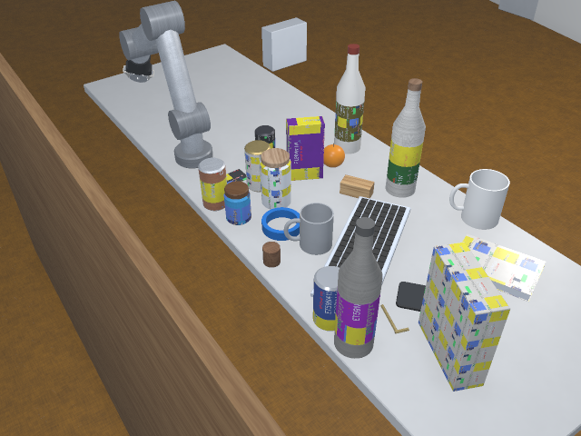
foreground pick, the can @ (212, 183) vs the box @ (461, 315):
the box
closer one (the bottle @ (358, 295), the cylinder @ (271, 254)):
the bottle
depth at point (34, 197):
4 ft
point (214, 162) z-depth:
5 ft
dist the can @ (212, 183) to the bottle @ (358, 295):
2 ft
